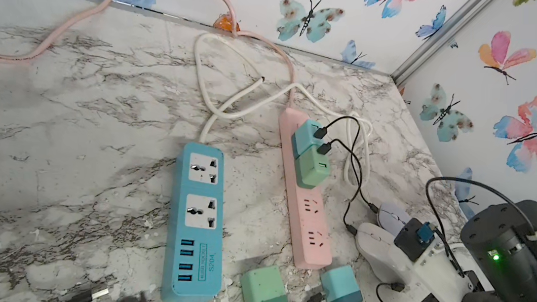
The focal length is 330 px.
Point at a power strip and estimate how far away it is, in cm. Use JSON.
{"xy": [191, 285], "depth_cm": 31.1}
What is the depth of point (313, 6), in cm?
64.9
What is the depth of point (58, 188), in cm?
31.8
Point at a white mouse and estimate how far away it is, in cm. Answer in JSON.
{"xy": [392, 265], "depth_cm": 48.6}
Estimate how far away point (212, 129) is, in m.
0.461
